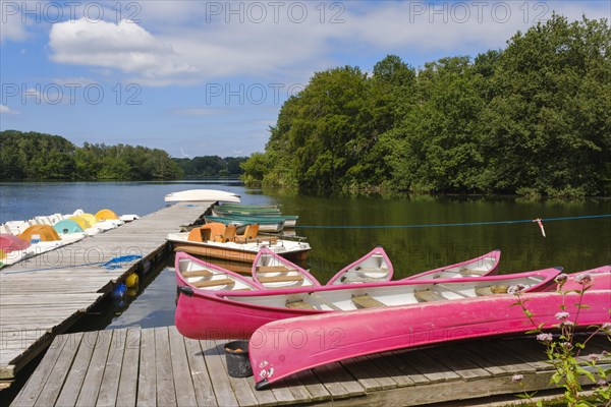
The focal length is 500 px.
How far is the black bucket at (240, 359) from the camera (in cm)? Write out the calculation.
Endpoints: (235, 340), (240, 378)
True span ≈ 41.1 cm
Span in pixels = sqrt((240 - 235)^2 + (378 - 340)^2) = 38 px
Depth = focal length * true span / span in pixels = 500 * 41.1 / 38 = 540.8 cm
